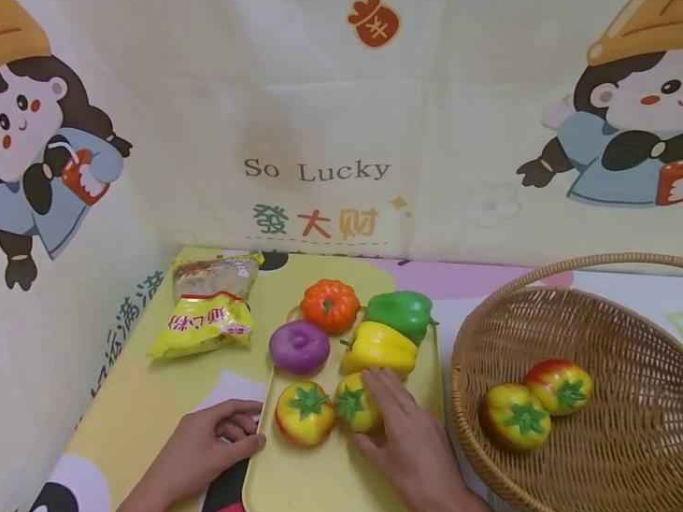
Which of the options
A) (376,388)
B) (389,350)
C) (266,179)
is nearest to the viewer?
(376,388)

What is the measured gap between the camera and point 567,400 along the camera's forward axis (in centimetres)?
49.1

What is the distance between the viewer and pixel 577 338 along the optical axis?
0.554 metres

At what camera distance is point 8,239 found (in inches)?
17.66

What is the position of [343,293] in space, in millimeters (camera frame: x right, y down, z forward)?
(3, 58, 606)

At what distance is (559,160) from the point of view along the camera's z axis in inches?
22.58

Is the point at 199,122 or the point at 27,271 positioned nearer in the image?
the point at 27,271

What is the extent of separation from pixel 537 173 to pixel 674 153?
6.22 inches

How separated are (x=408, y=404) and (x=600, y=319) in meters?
0.277

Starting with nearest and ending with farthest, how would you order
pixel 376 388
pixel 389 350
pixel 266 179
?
pixel 376 388 → pixel 389 350 → pixel 266 179

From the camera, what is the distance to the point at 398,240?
0.710 m

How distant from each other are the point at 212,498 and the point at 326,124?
50.7 centimetres

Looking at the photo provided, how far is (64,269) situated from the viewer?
1.845ft

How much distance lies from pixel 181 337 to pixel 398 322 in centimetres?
28.5

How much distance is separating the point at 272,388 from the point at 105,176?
411 mm

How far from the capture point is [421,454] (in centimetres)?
40.7

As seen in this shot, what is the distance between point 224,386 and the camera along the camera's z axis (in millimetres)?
559

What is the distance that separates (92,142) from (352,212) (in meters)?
0.384

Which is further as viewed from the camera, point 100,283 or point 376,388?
point 100,283

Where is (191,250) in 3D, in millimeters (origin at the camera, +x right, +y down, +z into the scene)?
(-259, -11, 749)

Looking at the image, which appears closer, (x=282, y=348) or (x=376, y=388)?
(x=376, y=388)

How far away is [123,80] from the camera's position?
53.9 cm

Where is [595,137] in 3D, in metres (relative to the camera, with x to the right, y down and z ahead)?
(0.320, -0.167, 0.537)
